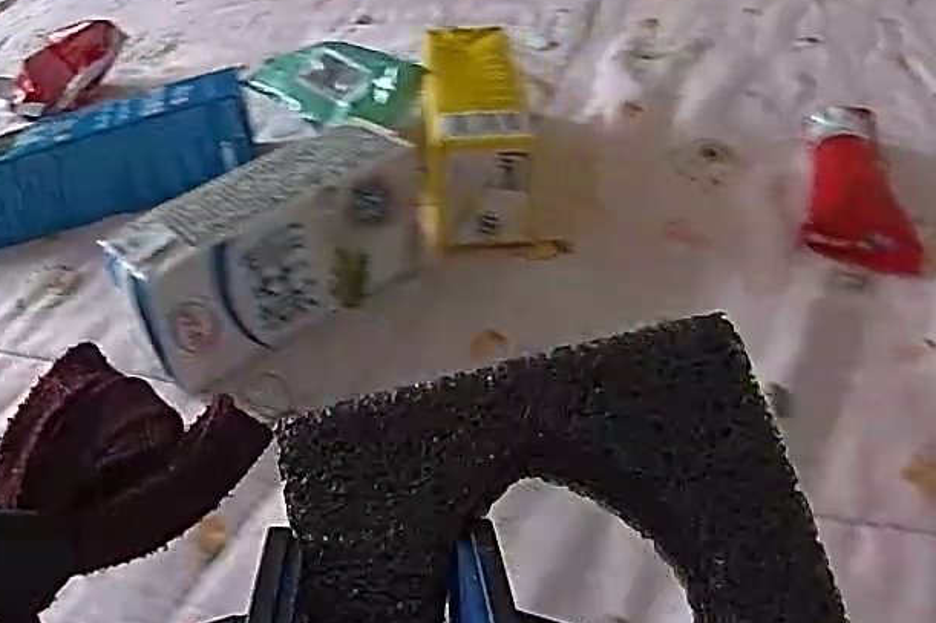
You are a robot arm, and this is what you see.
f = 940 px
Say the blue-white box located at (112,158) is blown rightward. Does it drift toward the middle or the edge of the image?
the middle
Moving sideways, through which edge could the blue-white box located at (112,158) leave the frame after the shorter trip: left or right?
left
